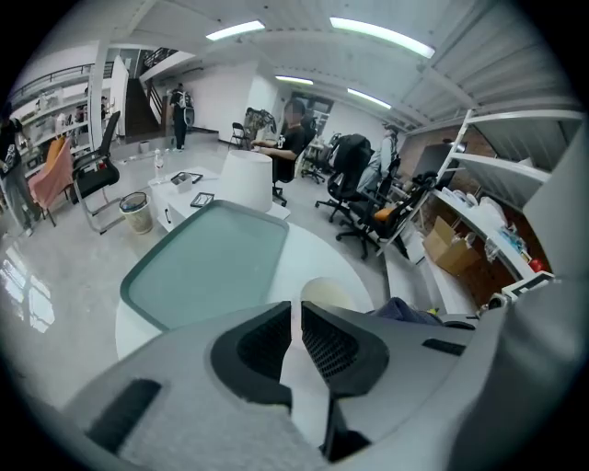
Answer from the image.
the depth at pixel [182, 160]? The z-distance from the camera to pixel [182, 160] is 2.10 metres.
Report the depth value at pixel [387, 287]. The range from the camera to pixel [387, 287] is 1.23 metres.
Find the distance between pixel [366, 140] and the camera. From the lens, pixel [366, 140] is about 1.24 metres away.
Find how much deeper pixel [165, 212] is than pixel [202, 243] in this image. Pixel [165, 212] sits deeper in the scene than pixel [202, 243], by 0.48 metres.
distance from camera to pixel [216, 263]? The distance from the camera to pixel [216, 263] comes out to 0.24 metres.
How much distance separates the camera from pixel [217, 154]? From where the picture was taken, pixel [217, 154] is about 2.78 metres away.
